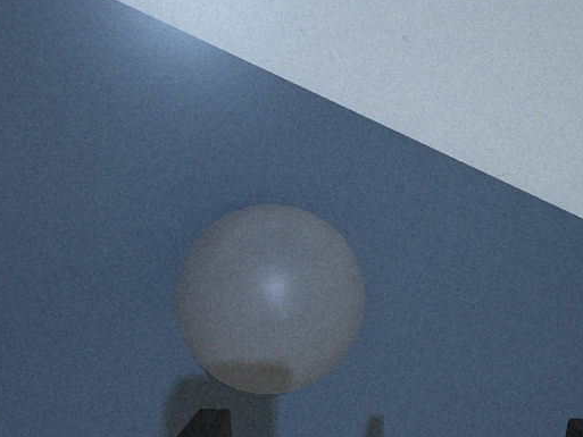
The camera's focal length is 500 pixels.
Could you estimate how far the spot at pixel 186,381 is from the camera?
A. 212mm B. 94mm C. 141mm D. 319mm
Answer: A
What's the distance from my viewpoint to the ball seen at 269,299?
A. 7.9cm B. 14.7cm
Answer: B
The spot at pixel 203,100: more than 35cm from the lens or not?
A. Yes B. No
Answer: B
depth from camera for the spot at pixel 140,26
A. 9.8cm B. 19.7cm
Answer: B
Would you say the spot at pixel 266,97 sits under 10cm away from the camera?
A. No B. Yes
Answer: A
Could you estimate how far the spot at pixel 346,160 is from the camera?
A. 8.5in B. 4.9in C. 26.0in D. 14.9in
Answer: A
